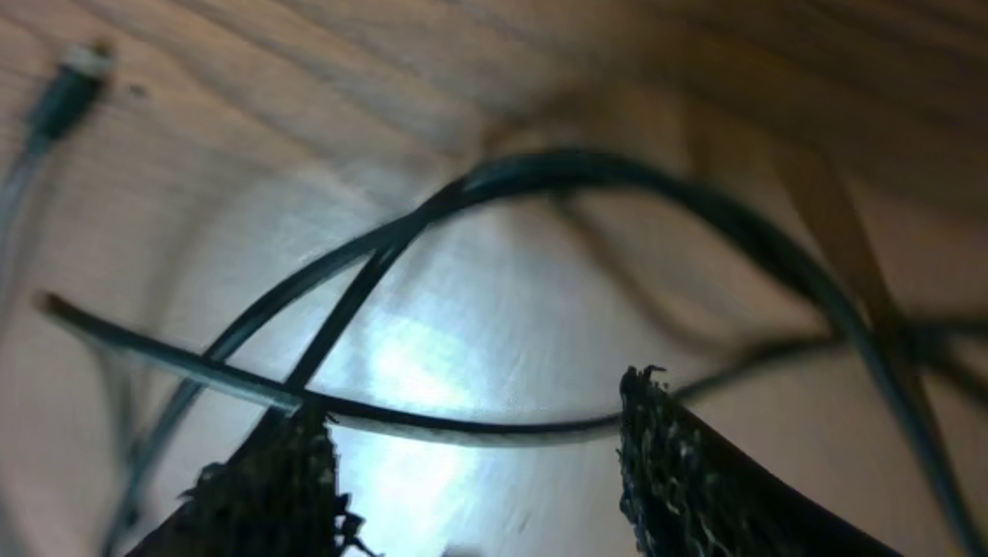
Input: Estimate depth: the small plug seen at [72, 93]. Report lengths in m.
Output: 0.159 m
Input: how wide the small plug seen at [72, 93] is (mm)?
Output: 14 mm
